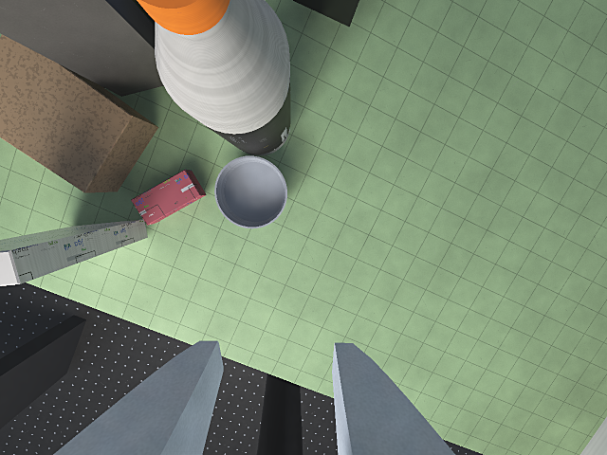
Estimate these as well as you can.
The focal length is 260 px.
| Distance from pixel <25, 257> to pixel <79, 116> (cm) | 13.1 cm |
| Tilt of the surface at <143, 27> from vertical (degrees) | 0 deg |
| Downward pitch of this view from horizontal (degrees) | 80 deg |
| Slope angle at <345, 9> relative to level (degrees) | 90 deg |
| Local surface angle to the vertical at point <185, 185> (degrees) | 90 deg |
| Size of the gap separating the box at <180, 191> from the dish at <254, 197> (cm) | 1.8 cm |
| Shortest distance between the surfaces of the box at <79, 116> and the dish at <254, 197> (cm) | 8.1 cm |
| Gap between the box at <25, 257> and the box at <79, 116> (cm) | 3.1 cm |
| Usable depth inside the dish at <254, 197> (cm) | 2.2 cm |
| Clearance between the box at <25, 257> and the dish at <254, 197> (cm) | 8.7 cm |
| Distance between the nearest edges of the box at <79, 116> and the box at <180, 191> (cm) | 2.3 cm |
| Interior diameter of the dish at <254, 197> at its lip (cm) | 6.6 cm |
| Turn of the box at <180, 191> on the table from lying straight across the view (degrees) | 28 deg |
